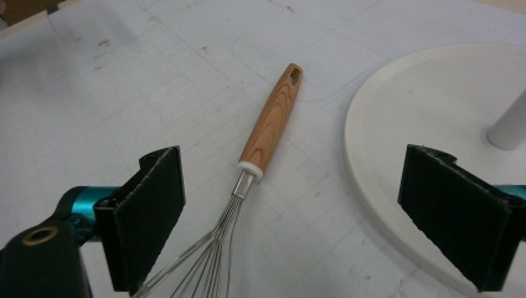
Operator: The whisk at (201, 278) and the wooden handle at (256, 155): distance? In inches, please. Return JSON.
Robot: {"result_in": 3}
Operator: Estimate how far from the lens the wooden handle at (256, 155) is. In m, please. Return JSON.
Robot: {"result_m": 0.19}
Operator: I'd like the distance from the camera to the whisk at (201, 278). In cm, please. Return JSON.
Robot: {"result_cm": 17}
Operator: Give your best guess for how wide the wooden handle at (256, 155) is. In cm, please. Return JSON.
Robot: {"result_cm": 2}
